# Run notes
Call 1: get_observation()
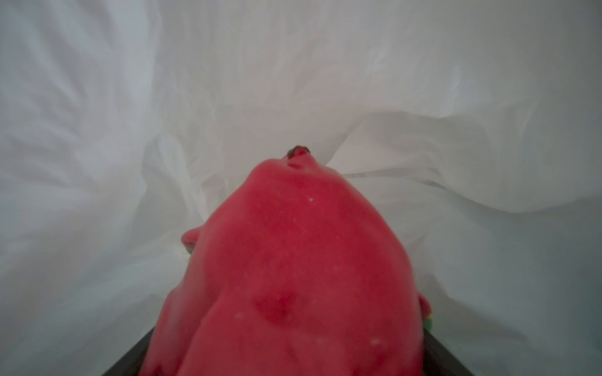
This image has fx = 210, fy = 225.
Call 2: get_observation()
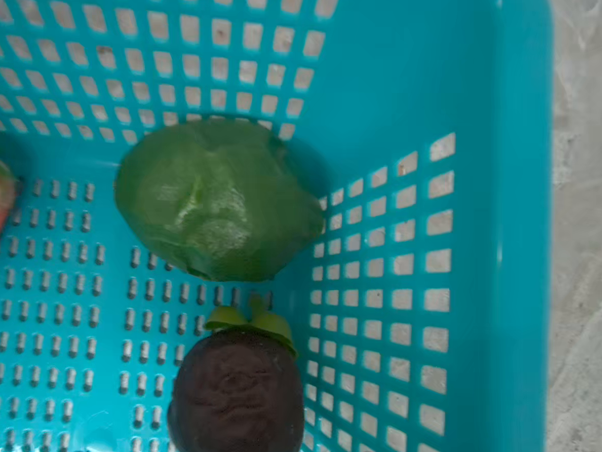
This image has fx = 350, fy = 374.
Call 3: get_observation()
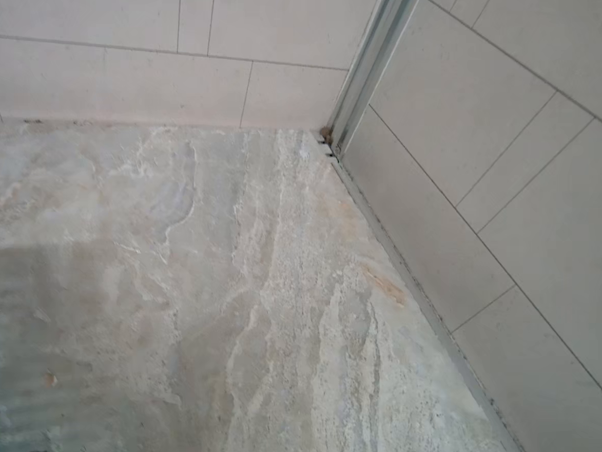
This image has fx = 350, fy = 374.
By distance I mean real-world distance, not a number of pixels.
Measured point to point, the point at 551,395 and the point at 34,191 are 497 mm apart.
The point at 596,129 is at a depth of 303 mm.
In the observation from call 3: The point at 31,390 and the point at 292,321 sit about 207 mm from each other.
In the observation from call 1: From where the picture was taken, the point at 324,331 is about 61 mm away.
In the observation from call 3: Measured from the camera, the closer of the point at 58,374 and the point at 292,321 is the point at 58,374.
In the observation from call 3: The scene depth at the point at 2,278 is 235 mm.
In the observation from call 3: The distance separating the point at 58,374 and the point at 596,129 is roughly 413 mm.
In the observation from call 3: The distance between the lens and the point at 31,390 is 193 mm.
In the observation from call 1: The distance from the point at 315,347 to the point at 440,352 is 40 mm.
